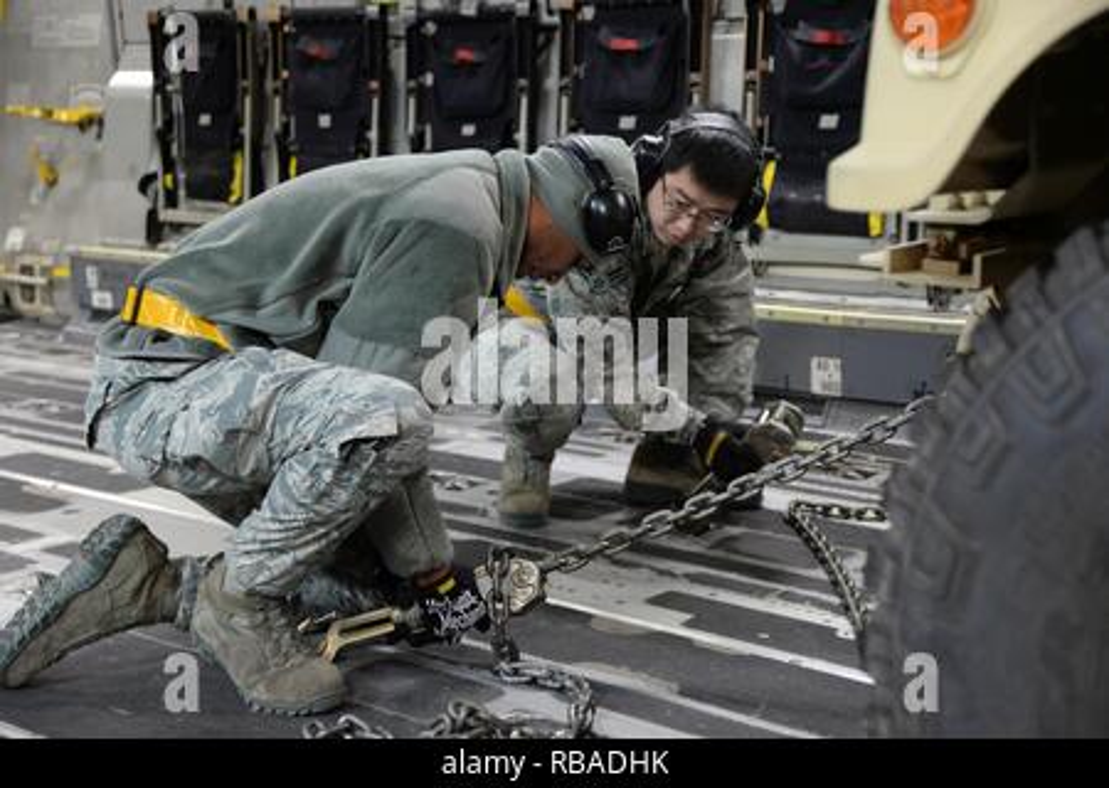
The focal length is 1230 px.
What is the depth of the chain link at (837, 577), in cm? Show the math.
Edge pixels: (858, 505), (858, 639)
Actual span ≈ 28.4 cm
Span in pixels = 639 - 505 = 134 px
Distance = focal length × actual span / span in pixels = 1230 × 28.4 / 134 = 260.7 cm
